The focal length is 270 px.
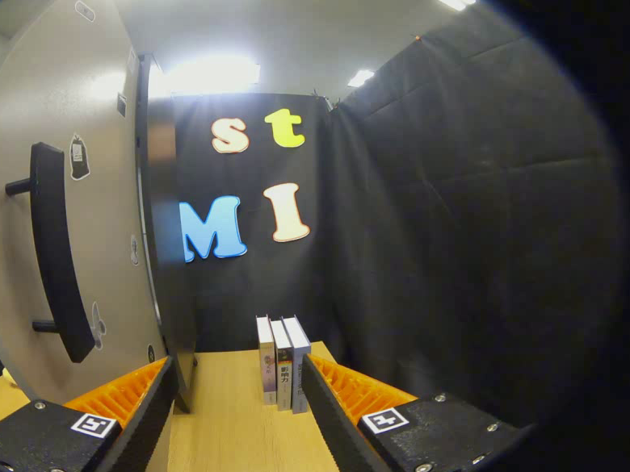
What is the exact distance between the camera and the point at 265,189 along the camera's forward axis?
45.34 inches

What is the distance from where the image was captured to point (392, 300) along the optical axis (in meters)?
0.968

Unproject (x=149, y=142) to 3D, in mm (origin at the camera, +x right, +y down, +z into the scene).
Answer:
(-277, -196, 356)

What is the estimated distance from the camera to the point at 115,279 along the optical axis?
221mm

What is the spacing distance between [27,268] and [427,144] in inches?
41.19

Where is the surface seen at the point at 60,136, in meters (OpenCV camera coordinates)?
(-0.198, -0.102, 0.118)

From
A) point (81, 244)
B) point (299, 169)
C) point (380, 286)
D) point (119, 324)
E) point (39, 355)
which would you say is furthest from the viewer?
point (299, 169)

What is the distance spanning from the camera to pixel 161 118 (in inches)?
17.82

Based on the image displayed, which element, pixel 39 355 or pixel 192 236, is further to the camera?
pixel 192 236

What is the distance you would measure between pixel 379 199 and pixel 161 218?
86.1 centimetres

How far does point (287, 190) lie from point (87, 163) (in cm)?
103.6

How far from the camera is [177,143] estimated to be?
3.391 ft

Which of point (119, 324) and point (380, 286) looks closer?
point (119, 324)

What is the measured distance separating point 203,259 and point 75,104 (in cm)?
91.2

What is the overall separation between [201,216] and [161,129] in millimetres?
600

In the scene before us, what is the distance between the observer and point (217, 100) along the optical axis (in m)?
1.194

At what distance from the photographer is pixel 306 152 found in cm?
128.9

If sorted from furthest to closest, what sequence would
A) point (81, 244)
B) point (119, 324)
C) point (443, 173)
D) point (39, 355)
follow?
point (443, 173), point (119, 324), point (81, 244), point (39, 355)

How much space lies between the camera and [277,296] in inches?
42.11

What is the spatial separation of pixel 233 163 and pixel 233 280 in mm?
615

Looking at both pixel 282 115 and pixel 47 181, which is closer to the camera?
pixel 47 181

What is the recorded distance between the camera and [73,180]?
0.146 meters

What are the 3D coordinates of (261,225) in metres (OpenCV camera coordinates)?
(-0.232, -0.052, 1.102)
